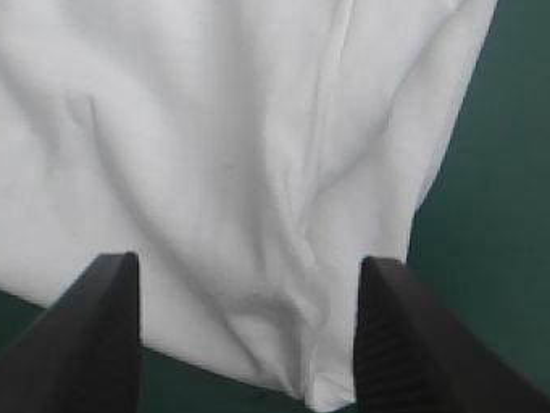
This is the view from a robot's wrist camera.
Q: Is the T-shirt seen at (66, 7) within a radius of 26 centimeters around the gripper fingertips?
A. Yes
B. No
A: A
